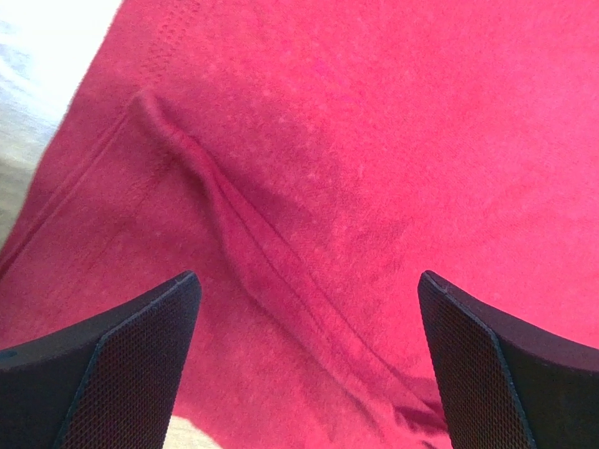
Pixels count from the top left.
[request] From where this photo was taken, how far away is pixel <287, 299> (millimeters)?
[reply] 208
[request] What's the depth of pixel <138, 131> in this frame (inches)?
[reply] 7.0
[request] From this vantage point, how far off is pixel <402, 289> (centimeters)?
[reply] 22.3
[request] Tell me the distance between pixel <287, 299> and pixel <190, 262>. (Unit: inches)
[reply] 2.0
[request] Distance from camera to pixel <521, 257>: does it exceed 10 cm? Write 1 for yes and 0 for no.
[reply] 1
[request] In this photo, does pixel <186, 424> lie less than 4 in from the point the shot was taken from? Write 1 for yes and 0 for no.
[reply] 0
